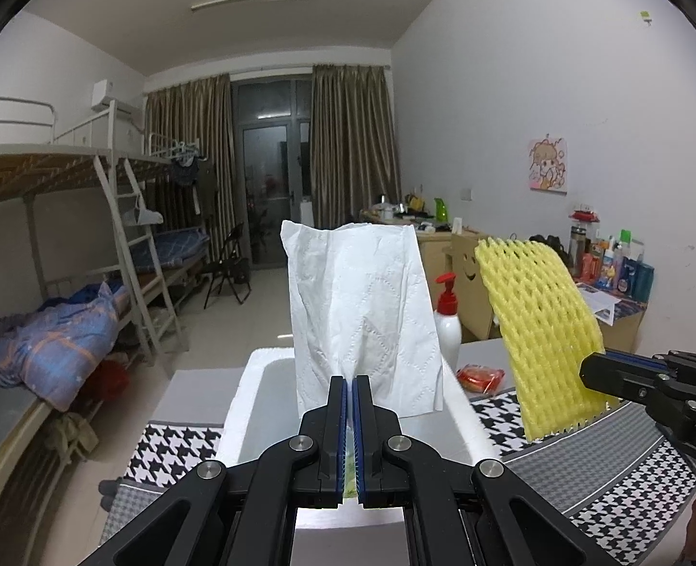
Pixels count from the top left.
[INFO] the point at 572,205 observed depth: 113.4 cm
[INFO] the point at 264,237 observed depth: 379.7 cm
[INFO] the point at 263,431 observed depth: 19.6 cm
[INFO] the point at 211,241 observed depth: 344.1 cm
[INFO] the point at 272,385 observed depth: 24.2 cm
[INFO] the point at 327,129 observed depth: 334.8 cm
